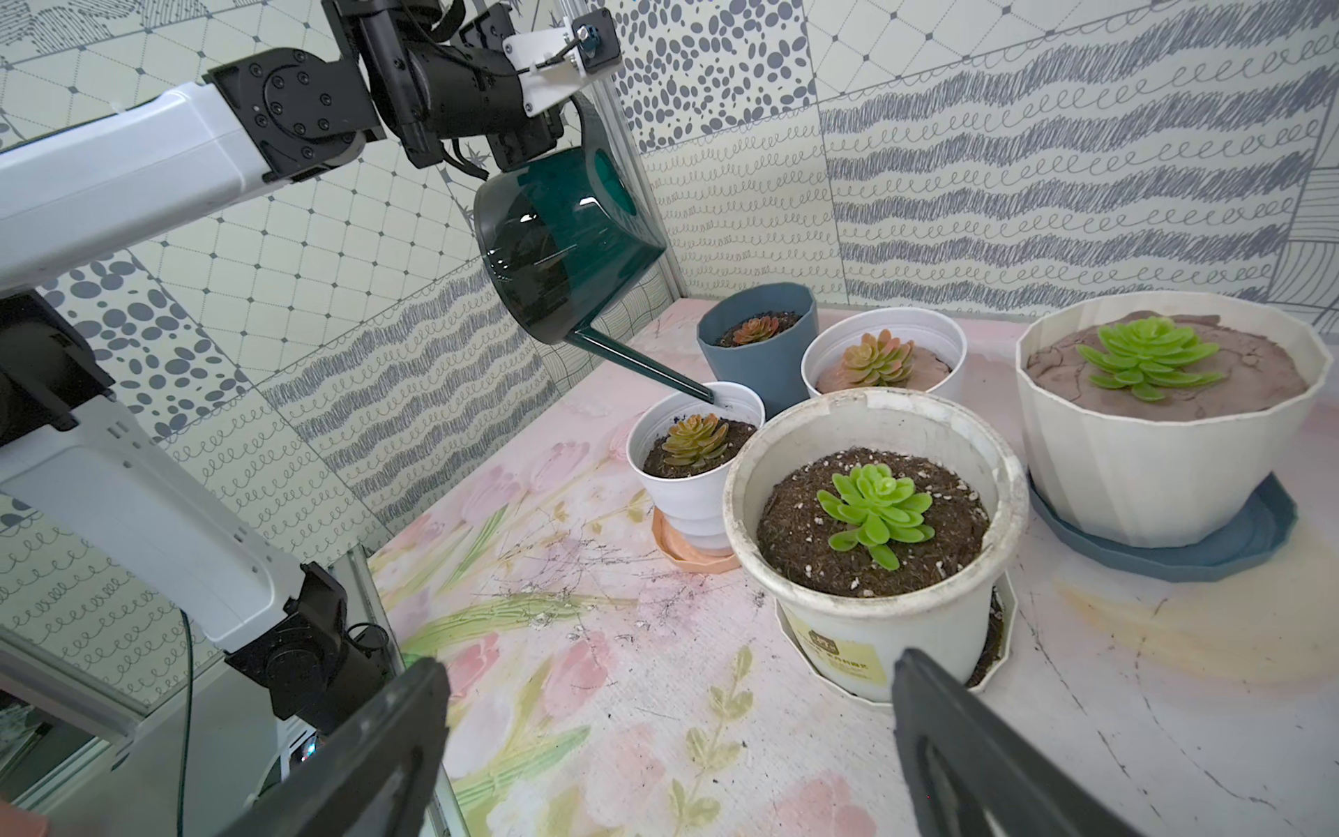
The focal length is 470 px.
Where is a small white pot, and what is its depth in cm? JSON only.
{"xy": [685, 498], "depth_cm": 38.2}
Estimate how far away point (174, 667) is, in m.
0.614
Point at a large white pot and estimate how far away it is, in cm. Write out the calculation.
Position in the image: (1151, 483)
Opposite edges: (1173, 291), (1173, 546)
Size in the image = 546 - 291 = 255 px
True size ~ 16.3 cm
Distance from the camera = focal length * true size / size in the image = 470 * 16.3 / 255 = 30.0 cm
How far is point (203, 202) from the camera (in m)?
0.291
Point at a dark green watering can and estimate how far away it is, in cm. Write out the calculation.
Position in the image: (569, 245)
Opposite edges: (513, 316), (661, 239)
Size in the image = sqrt((661 - 513)**2 + (316 - 239)**2) = 167 px
True size ~ 16.1 cm
Distance from the camera = focal length * true size / size in the image = 470 * 16.1 / 167 = 45.3 cm
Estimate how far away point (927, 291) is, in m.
0.648
